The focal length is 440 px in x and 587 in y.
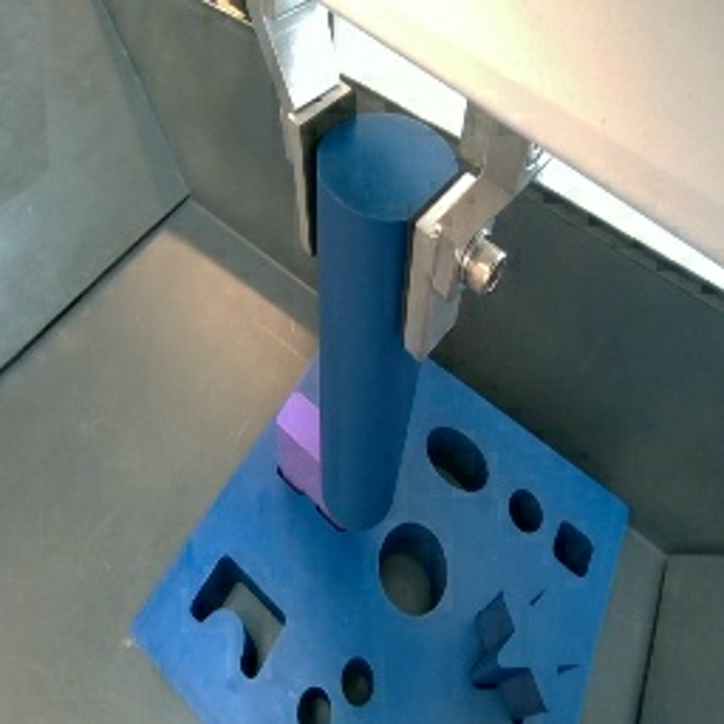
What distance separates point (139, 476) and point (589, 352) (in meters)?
0.343

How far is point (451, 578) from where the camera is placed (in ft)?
0.893

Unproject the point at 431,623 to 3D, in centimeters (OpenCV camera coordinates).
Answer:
(4.6, 11.7, 26.0)

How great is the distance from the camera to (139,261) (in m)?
0.437

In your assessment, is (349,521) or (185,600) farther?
(185,600)

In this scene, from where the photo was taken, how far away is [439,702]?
243mm

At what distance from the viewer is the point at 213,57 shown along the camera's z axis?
388mm

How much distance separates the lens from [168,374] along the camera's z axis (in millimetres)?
384

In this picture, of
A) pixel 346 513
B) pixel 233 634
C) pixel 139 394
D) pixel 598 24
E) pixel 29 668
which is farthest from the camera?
pixel 139 394

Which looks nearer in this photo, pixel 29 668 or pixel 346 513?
pixel 346 513

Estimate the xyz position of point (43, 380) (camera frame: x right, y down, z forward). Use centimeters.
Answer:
(-26.6, 1.2, 37.6)

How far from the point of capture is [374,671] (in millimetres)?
248

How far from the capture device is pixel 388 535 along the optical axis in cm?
28.8

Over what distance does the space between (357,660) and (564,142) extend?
0.246 m

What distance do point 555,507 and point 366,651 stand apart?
145 mm

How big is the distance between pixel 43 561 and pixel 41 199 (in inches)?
9.49

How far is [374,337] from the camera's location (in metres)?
0.142

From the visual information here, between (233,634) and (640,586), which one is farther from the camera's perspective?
(640,586)

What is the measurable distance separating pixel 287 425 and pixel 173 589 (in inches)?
4.01

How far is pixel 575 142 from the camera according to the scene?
0.221ft

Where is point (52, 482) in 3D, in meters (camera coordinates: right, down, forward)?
(-0.233, 0.070, 0.338)

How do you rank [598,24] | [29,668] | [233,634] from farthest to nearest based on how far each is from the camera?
[29,668] > [233,634] > [598,24]

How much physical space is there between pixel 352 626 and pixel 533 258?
216 millimetres
